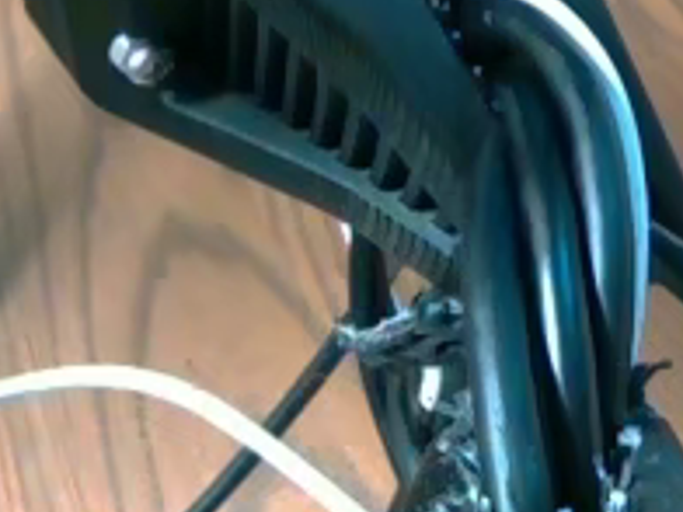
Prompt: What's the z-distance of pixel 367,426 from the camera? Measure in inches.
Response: Approx. 15.6 inches

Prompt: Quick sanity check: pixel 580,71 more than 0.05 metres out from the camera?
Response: Yes

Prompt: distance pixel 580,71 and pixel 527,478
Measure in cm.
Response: Approx. 4.2 centimetres

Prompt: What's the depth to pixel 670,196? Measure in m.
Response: Approx. 0.121 metres

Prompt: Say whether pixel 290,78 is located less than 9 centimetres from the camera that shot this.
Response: No

